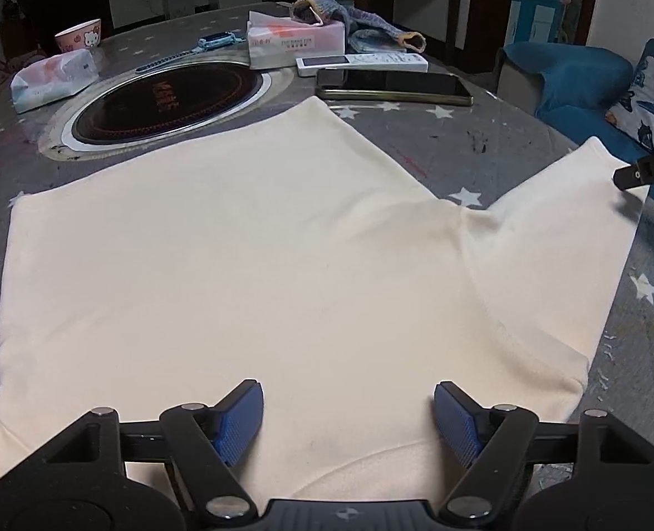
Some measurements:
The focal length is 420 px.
depth diff pixel (447, 84) - pixel (442, 468)	0.265m
lens-to-pixel (593, 158) distance	0.307m
camera-to-pixel (526, 394) distance	0.157m
straight-line distance pixel (593, 158) to pixel (447, 84)	0.177m
pixel (266, 404) depth value	0.162m
